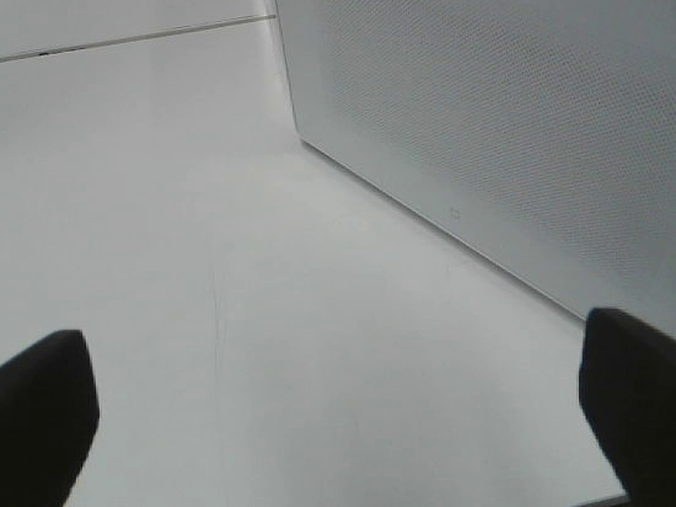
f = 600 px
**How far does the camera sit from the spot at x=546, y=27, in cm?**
Approx. 28 centimeters

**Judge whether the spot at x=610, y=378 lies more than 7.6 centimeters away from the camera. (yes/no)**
Yes

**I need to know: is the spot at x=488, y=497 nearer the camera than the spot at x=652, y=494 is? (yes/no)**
No

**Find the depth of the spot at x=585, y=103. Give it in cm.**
Approx. 29 centimeters

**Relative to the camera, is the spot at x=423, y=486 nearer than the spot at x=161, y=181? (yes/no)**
Yes

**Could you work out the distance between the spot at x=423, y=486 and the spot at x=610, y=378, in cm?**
Approx. 27 centimeters

